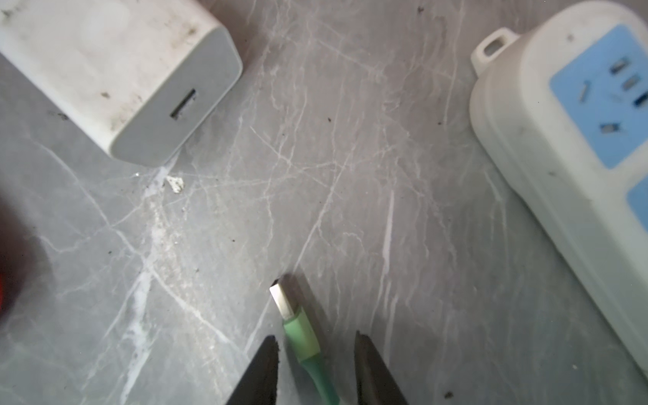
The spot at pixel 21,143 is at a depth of 10.3 centimetres.
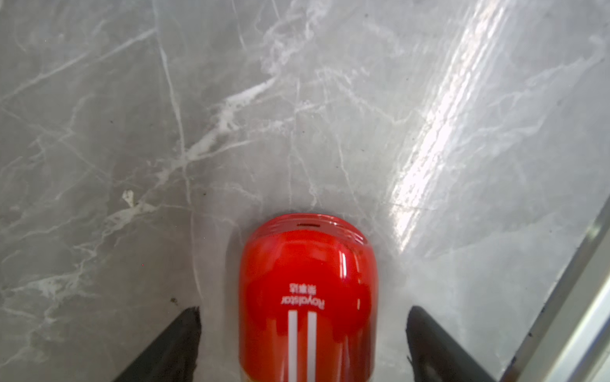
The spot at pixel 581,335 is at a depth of 12.5 centimetres.
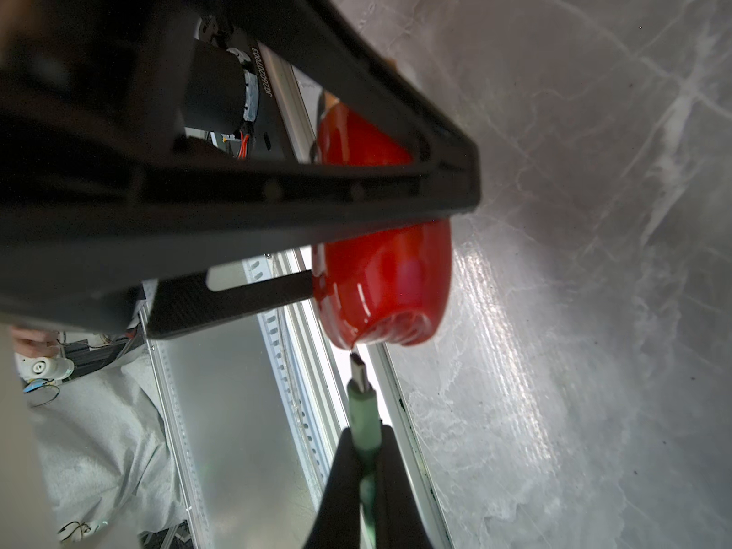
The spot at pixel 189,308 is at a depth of 10.0 centimetres.
